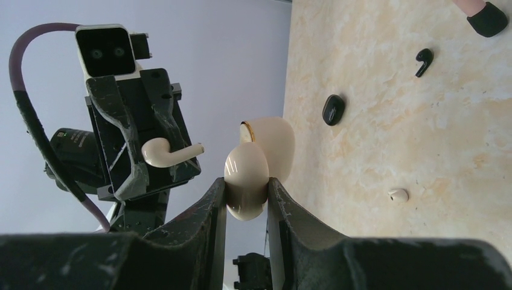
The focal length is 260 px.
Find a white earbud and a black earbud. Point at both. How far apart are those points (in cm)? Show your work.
White earbud: at (160, 158), depth ~ 13.1 cm
Black earbud: at (425, 54), depth ~ 28.7 cm
Gap across the image ~ 26.0 cm
Depth gap = 28.7 - 13.1 = 15.6 cm
Straight-line distance = sqrt(gap across the image**2 + depth gap**2) = sqrt(26.0**2 + 15.6**2) = 30.3 cm
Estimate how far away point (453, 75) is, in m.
0.262
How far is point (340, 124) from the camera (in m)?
0.472
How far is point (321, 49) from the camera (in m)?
0.572
